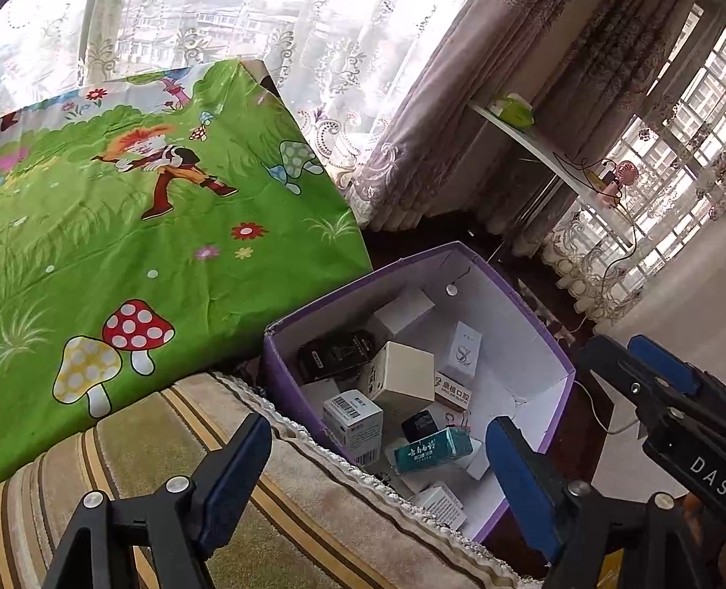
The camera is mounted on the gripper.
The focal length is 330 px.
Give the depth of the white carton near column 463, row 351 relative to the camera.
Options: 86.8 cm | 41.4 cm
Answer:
41.4 cm
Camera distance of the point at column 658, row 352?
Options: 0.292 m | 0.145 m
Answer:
0.145 m
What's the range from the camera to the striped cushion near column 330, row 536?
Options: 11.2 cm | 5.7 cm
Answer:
11.2 cm
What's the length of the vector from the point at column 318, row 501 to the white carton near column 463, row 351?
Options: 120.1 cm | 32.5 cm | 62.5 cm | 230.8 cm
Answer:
32.5 cm
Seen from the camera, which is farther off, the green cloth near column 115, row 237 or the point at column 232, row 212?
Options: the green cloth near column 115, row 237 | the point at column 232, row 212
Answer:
the point at column 232, row 212
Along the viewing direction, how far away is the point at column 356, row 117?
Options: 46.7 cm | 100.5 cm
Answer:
100.5 cm
